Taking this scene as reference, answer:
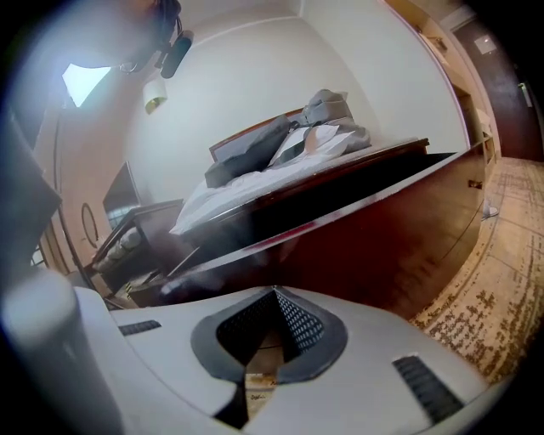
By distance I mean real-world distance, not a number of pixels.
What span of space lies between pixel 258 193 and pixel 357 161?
0.27m

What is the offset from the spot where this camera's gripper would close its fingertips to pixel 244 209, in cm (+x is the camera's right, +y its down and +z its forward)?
(-6.1, -8.2, 20.0)

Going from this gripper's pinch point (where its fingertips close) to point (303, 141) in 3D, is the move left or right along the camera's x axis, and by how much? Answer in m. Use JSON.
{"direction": "right", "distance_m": 0.108}

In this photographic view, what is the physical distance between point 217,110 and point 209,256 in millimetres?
996

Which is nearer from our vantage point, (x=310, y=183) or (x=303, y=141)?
(x=310, y=183)

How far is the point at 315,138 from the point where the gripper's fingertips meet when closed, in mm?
470

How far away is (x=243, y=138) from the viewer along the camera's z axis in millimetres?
748

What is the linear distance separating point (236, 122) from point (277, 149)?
50.2 cm

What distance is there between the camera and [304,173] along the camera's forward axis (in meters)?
0.32

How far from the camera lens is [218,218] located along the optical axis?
0.31 m

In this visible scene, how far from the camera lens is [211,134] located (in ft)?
2.51

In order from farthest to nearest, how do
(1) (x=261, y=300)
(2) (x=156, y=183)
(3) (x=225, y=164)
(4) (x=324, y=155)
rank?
(2) (x=156, y=183), (3) (x=225, y=164), (4) (x=324, y=155), (1) (x=261, y=300)

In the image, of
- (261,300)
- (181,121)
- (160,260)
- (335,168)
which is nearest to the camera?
(261,300)

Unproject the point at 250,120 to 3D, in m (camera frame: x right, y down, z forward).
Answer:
(-0.149, -0.689, 0.738)

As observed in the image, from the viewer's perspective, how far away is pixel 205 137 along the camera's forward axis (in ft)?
2.52

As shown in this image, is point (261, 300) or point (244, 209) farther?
point (244, 209)

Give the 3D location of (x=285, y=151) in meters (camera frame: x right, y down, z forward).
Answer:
(0.044, -0.238, 0.407)

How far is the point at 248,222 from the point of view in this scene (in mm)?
315

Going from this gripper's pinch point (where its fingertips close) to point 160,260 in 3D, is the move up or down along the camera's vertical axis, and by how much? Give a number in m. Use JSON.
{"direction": "down", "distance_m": 0.172}

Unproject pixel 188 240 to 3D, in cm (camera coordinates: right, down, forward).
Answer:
(-23.9, 5.3, 32.7)

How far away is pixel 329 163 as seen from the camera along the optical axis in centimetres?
32.1

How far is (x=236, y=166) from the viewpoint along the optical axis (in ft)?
1.61

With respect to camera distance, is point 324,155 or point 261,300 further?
point 324,155

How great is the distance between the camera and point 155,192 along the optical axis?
0.88 metres

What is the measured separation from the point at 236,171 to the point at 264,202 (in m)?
0.29

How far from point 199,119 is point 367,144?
3.610 ft

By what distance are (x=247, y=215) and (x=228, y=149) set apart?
0.69 m
